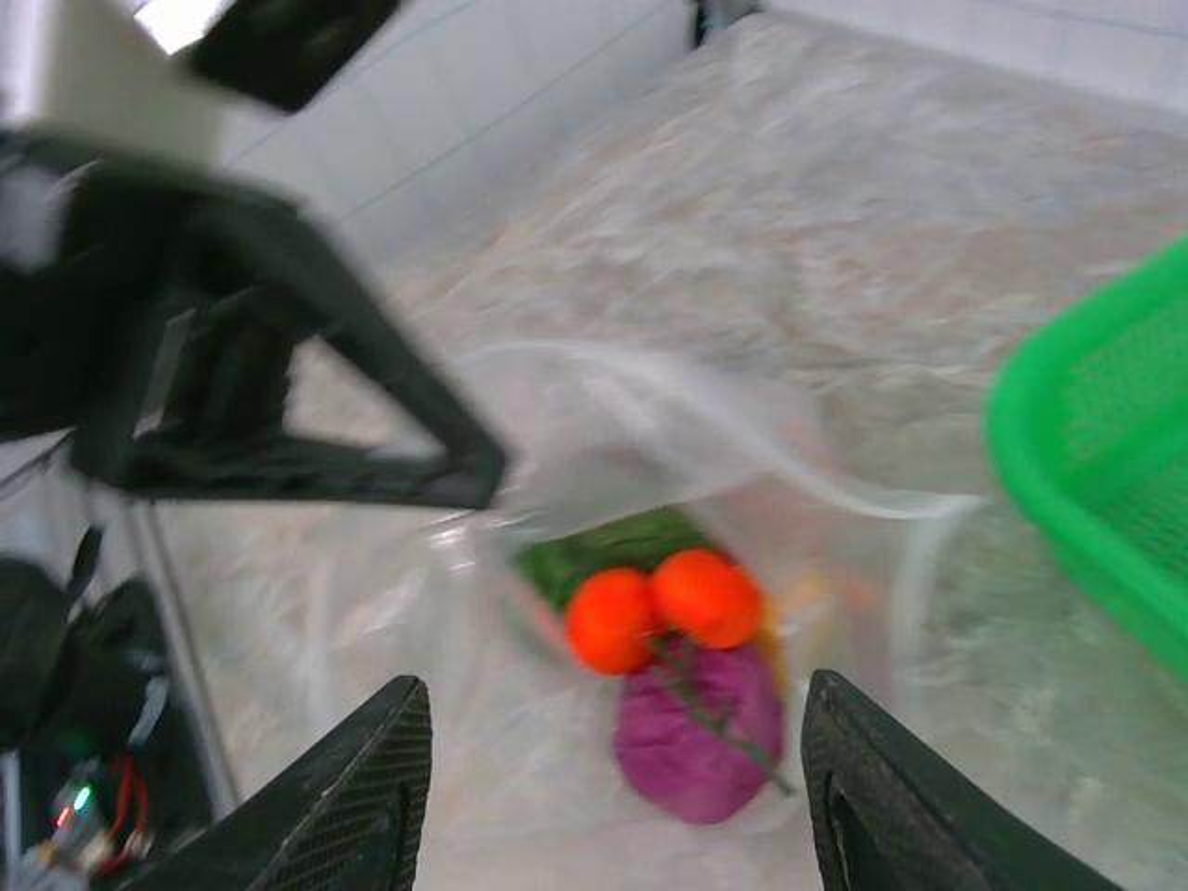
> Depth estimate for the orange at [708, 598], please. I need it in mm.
About 267 millimeters.
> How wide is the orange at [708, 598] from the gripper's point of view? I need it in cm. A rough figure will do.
Close to 3 centimeters.
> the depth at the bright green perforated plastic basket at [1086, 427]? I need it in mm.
332 millimeters, roughly.
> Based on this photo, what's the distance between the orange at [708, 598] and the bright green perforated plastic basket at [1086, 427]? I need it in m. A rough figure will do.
That's roughly 0.21 meters.
